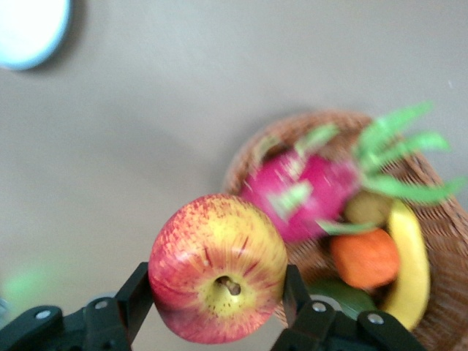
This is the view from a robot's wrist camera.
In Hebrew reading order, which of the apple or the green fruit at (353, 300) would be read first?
the green fruit
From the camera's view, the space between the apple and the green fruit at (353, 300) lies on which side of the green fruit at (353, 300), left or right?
left
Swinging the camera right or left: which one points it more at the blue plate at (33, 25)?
left
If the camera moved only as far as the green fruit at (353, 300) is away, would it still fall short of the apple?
no
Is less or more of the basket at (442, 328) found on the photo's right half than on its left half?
more
